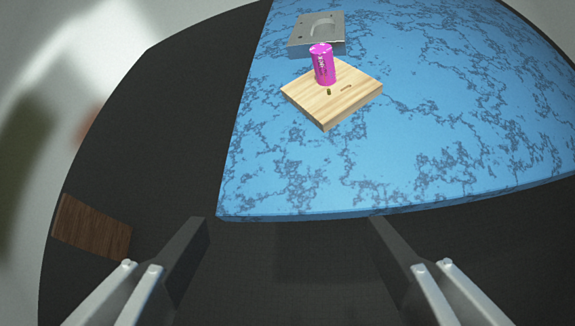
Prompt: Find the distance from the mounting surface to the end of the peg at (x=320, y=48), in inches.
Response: 2.2 inches

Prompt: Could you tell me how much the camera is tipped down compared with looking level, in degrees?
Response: 55 degrees

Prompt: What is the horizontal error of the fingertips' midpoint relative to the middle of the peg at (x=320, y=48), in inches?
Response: 9.5 inches

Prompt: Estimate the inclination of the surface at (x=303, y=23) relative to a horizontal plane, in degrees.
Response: 0 degrees

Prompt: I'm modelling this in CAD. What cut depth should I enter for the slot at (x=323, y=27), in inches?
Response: 0.5 inches

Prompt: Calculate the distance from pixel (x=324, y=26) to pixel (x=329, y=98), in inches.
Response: 9.6 inches

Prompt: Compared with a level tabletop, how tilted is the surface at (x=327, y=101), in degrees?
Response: 0 degrees

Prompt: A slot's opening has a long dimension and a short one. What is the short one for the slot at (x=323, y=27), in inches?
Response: 1.9 inches

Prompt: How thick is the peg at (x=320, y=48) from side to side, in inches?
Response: 1.2 inches

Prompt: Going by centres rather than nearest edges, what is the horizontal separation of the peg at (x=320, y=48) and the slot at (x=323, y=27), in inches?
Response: 6.6 inches

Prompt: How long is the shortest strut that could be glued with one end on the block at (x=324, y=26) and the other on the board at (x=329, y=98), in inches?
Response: 1.2 inches

